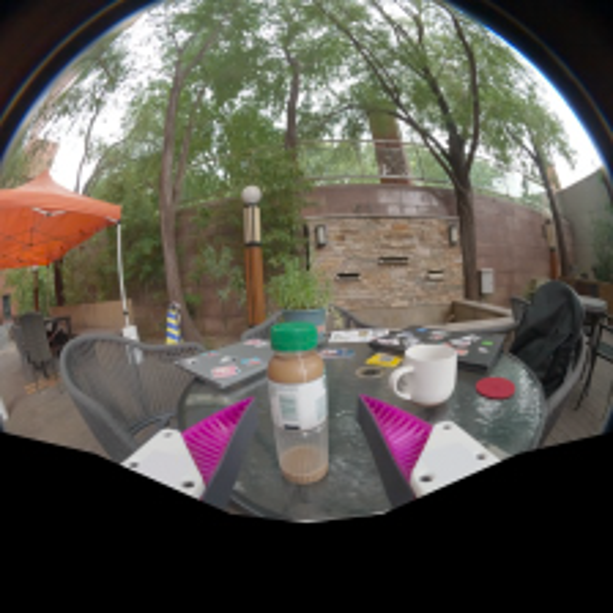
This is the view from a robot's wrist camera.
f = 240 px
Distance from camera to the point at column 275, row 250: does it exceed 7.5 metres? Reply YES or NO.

NO

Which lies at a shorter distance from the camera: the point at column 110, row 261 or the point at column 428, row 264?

The point at column 110, row 261

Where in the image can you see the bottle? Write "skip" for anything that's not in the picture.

column 299, row 403

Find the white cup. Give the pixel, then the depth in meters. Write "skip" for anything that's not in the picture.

column 428, row 376, 0.3 metres

